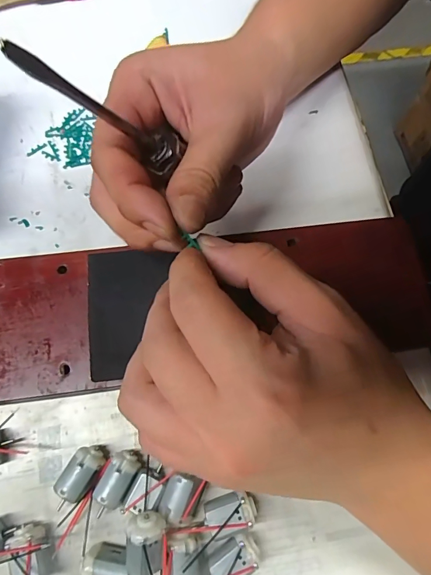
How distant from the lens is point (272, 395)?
11.5cm

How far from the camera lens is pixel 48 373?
21.2 centimetres

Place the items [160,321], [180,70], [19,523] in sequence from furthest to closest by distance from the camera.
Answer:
[19,523] → [180,70] → [160,321]

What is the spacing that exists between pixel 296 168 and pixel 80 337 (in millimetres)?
190

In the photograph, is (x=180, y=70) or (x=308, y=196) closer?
(x=180, y=70)

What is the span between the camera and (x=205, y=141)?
0.169m

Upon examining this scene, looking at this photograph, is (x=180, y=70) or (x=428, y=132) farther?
(x=428, y=132)

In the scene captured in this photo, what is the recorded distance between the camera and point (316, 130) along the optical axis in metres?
0.296

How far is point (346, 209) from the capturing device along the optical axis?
0.907ft

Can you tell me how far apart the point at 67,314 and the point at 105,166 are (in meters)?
0.099

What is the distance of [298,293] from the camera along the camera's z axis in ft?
0.496

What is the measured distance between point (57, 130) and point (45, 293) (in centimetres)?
13.6

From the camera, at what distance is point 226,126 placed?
16.9 cm

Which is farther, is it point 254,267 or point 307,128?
point 307,128

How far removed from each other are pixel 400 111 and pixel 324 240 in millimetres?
1208

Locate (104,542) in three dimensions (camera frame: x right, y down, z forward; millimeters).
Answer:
(-62, 142, 209)

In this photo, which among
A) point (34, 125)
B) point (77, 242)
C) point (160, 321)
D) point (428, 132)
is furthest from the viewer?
point (428, 132)

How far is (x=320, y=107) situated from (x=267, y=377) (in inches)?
10.07

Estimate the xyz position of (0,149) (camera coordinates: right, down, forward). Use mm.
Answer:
(-158, -101, 283)

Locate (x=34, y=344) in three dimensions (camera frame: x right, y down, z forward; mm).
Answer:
(-104, 33, 217)

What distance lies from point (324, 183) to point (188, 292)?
0.185 meters

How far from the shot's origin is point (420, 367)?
0.238 meters

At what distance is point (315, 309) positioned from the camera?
0.487 ft
